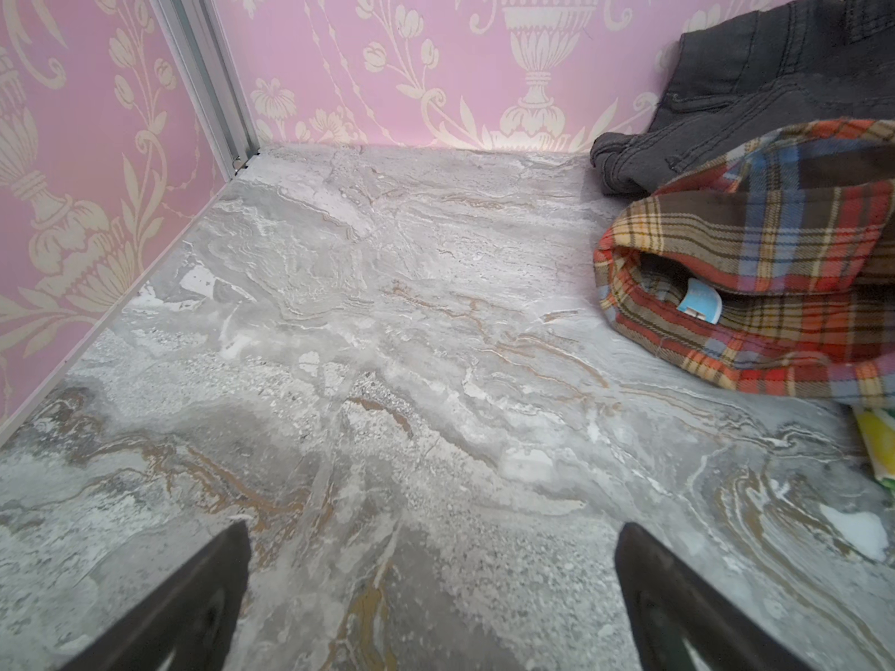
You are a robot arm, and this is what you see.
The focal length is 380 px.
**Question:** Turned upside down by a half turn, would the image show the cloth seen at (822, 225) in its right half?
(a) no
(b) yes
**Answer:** (a) no

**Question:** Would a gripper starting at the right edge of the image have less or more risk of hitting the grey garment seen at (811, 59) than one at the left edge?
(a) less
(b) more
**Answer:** (b) more

